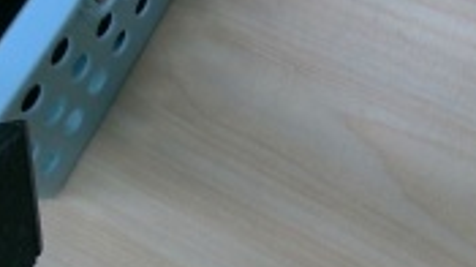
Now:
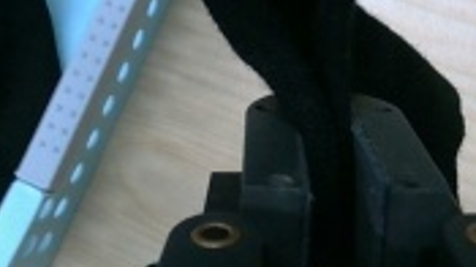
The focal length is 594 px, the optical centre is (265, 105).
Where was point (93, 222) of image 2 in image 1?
[131, 116]
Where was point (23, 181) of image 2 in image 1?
out of view
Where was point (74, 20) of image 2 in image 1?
out of view
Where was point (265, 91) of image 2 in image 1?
out of view
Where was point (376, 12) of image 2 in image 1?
out of view
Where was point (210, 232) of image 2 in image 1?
on the gripper
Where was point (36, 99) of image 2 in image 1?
out of view
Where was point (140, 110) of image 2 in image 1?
out of view
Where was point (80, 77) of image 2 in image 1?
out of view
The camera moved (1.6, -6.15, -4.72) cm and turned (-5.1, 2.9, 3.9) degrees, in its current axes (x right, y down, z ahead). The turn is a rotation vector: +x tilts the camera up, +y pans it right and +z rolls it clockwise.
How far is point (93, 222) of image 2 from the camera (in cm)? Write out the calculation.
Same point in image 1: (131, 116)
Lens distortion: small
With the camera's turn undone = (131, 116) rotated by (5.1, -2.9, -3.9) degrees = (98, 73)
Parallax in y = 73 − 222 = -149 px
Pixels from centre = 73 − 105 = -32 px
Depth = (focal length × move down − pixels from centre × move ahead) / parallax = (594 × (-6.15) − (-32) × (-4.72)) / (-149) = (-3653.1 − 151.04) / (-149) = -3804.14 / (-149) = 25.5 cm
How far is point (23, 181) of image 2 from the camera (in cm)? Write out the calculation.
Same point in image 1: out of view, so can't triangulate
Depth ≈ 17.7 cm
